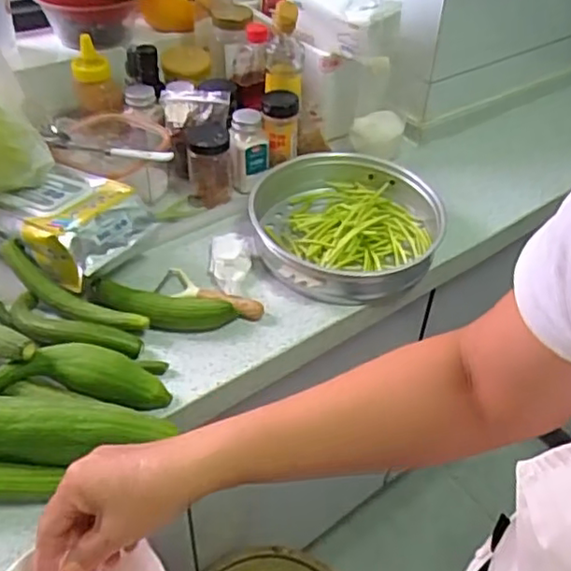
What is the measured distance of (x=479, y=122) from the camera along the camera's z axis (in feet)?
3.734

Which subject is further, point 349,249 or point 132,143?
point 132,143

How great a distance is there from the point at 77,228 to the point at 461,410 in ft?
1.565

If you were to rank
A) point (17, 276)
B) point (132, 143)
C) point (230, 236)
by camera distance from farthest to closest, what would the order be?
point (132, 143) → point (230, 236) → point (17, 276)

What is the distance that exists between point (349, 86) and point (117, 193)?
413 mm

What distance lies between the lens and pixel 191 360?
710mm

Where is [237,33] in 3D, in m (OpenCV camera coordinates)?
(-0.073, -0.386, 0.936)

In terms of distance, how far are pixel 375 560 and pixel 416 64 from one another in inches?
37.22

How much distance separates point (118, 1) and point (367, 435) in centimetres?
81.2

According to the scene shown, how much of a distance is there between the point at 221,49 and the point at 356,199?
32.3 cm

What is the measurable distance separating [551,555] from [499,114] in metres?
1.040

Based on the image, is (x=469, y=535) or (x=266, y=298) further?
(x=469, y=535)

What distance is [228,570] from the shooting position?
3.393 feet

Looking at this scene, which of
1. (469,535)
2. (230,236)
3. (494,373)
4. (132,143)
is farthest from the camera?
(469,535)

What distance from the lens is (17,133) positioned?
0.720 metres

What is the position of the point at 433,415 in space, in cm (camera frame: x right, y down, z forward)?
(9.8, 8.6, 41.6)

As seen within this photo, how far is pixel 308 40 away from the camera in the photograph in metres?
0.943

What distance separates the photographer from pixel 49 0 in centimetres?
95.8

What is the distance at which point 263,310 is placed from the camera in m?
0.750

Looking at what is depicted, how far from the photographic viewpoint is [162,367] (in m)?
0.692

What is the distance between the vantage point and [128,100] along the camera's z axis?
0.907 metres

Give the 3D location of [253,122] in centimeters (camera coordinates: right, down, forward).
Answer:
(-4.5, -23.0, 87.2)

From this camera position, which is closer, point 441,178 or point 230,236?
point 230,236
